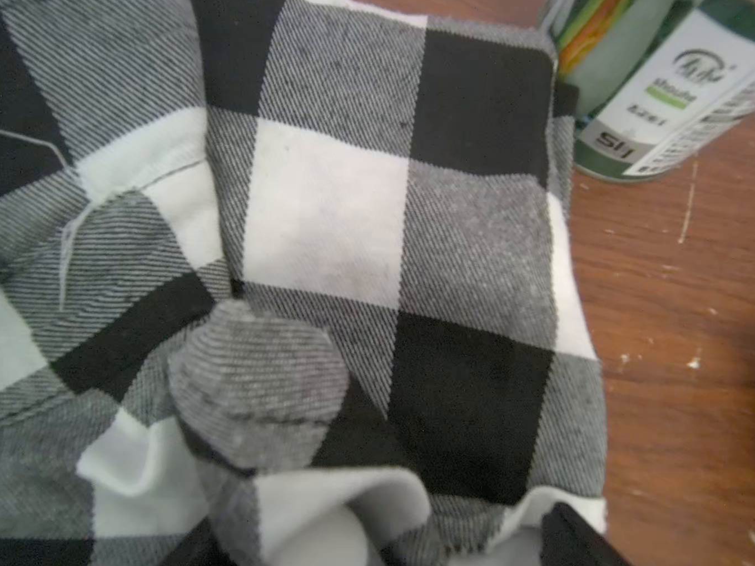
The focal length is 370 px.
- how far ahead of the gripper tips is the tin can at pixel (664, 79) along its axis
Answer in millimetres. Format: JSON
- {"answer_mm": 54}
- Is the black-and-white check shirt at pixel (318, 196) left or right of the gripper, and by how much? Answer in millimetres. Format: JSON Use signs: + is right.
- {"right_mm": -19}
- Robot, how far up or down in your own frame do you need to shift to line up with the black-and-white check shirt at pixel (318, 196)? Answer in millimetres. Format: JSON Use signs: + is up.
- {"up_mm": 61}
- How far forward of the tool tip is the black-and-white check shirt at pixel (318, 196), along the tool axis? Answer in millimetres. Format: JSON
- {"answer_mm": 36}
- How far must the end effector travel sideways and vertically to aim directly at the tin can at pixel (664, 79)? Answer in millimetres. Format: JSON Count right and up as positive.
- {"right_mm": 77, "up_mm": 88}
